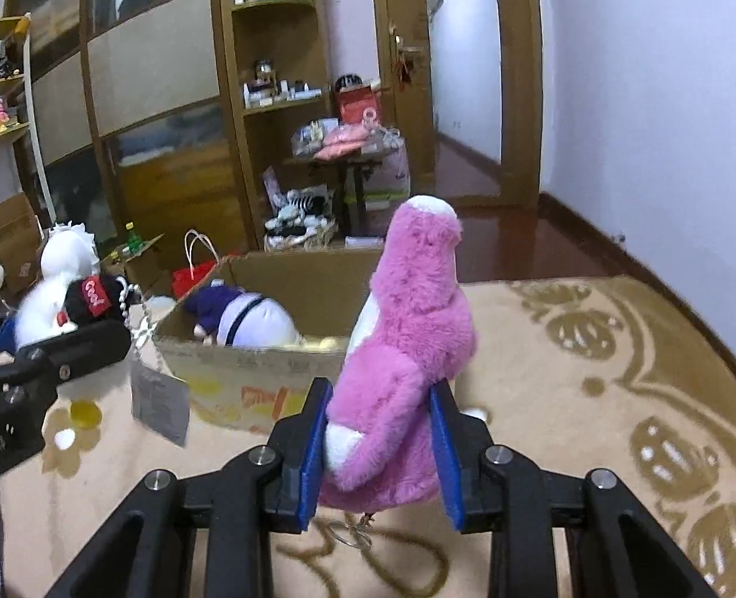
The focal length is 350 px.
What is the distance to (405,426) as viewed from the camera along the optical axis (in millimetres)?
100

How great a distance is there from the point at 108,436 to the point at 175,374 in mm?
145

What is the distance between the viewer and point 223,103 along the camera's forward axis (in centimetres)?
109.2

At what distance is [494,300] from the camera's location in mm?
421

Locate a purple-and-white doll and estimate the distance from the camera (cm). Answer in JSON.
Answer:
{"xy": [243, 319], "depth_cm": 27.3}

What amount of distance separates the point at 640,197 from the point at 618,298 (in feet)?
3.540

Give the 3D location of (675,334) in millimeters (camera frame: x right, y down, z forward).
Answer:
(405, 47, 336)

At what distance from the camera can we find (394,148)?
4.114ft

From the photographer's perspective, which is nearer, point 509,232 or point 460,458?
point 460,458

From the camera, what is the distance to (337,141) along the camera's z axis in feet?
3.599

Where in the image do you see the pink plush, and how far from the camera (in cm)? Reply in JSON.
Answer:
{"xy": [409, 369], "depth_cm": 10.3}

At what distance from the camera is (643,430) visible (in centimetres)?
22.5

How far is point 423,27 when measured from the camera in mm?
1430

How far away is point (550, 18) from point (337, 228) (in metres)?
1.703

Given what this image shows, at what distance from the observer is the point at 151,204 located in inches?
53.64

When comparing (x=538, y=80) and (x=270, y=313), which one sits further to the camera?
(x=538, y=80)

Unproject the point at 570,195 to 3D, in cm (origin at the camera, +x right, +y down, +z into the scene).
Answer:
(109.9, -56.4, 165.1)

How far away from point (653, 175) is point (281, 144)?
1.538m
